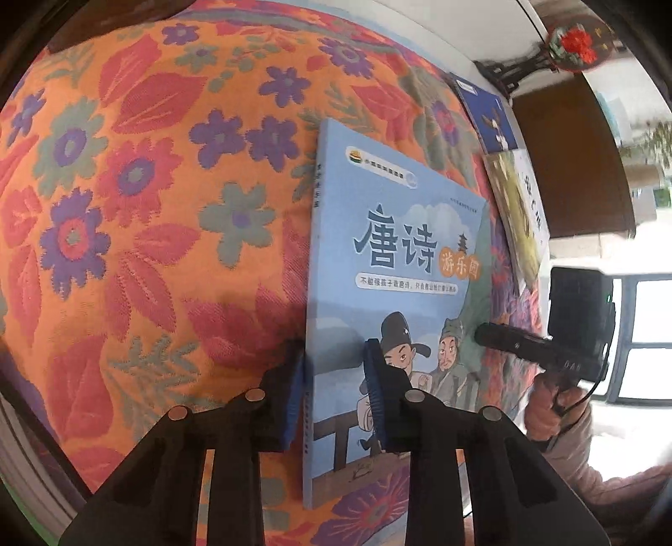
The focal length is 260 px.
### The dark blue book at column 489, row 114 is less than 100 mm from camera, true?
No.

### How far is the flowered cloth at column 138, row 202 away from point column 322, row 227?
About 85 mm apart.

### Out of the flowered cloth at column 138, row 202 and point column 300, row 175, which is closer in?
Closer: the flowered cloth at column 138, row 202

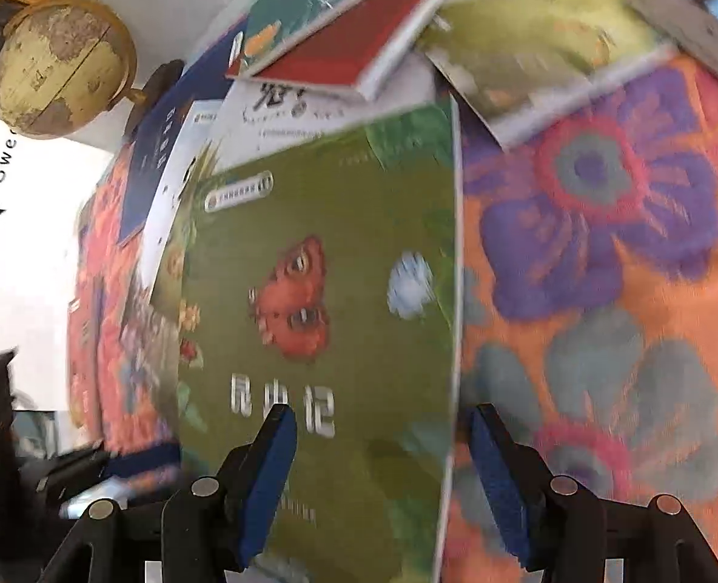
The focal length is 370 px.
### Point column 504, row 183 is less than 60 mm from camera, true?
No.

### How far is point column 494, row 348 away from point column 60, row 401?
About 828 mm apart.

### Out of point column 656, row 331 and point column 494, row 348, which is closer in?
Closer: point column 656, row 331

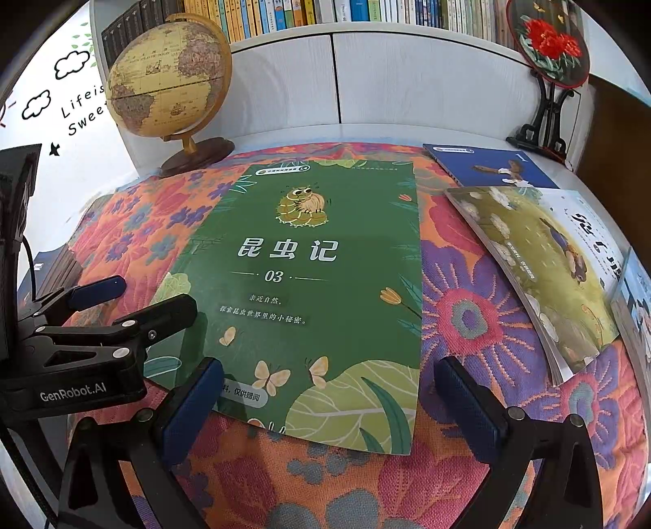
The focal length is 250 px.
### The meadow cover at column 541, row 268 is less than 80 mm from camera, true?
No.

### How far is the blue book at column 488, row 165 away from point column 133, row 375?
About 339 mm apart.

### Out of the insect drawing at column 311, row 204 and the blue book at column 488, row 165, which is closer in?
Closer: the insect drawing

